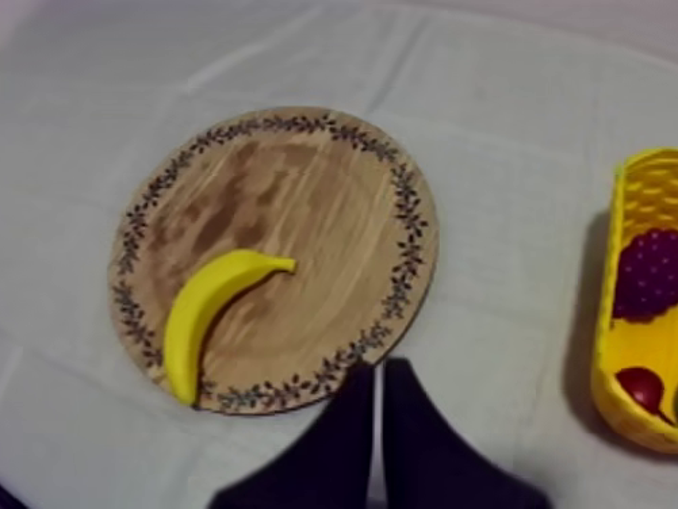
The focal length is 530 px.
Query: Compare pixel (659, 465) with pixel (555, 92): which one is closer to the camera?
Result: Pixel (659, 465).
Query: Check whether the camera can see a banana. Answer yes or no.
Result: Yes.
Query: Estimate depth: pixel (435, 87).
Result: 527 mm.
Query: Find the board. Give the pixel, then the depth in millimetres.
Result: (295, 203), 477 mm
